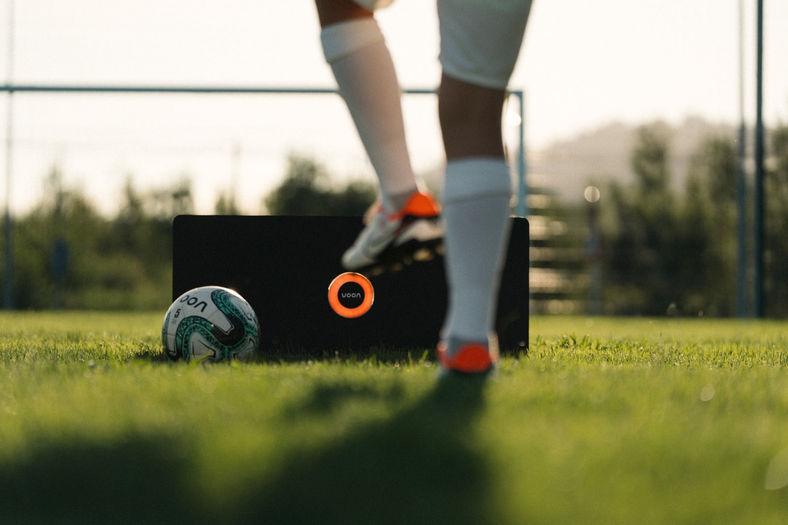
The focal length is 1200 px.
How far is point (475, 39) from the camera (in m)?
2.172
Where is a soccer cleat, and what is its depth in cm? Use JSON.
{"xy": [397, 237], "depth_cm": 237.0}
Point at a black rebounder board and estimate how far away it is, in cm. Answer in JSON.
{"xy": [308, 275], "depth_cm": 300.1}
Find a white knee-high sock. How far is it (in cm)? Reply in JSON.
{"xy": [372, 102], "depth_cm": 240.2}
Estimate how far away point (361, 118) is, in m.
2.420
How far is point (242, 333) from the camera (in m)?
2.735
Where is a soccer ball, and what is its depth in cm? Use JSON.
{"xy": [211, 326], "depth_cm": 270.2}
